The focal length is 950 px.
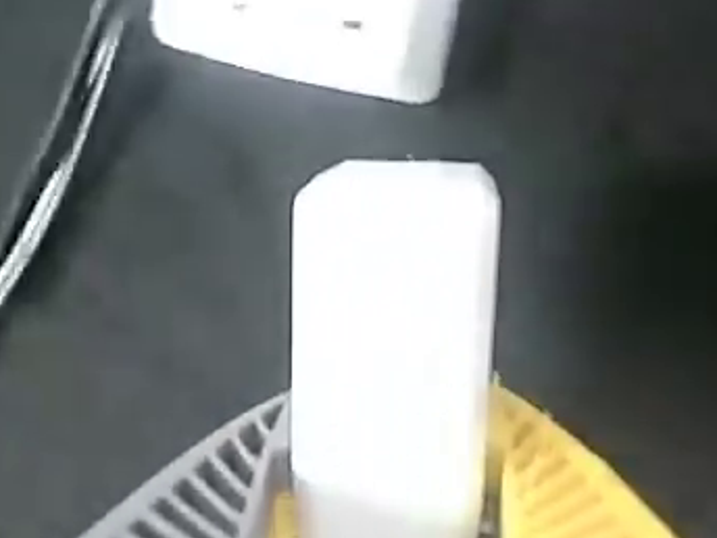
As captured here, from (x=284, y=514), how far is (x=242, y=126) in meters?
0.086

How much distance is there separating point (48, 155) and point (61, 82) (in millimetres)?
15

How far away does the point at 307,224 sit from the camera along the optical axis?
0.107 metres

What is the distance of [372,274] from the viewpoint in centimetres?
10.5

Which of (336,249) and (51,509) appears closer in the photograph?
(336,249)

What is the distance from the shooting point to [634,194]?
0.489 ft

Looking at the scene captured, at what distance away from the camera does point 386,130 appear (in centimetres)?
16.6

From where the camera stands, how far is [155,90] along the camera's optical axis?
0.185 meters

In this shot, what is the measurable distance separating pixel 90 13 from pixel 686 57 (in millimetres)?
115

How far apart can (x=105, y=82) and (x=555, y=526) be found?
0.426 ft

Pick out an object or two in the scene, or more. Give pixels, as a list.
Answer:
- cord (392,351)

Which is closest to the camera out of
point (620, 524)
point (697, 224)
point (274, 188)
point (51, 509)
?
point (620, 524)

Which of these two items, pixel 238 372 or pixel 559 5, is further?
pixel 238 372

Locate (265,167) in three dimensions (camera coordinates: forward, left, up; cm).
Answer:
(17.5, 1.7, 1.9)

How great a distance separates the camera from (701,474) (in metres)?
0.145

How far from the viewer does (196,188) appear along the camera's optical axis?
7.13 inches

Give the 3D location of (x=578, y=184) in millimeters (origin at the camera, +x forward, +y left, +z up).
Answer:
(153, -36, 14)

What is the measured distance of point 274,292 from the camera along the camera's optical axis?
0.175 meters
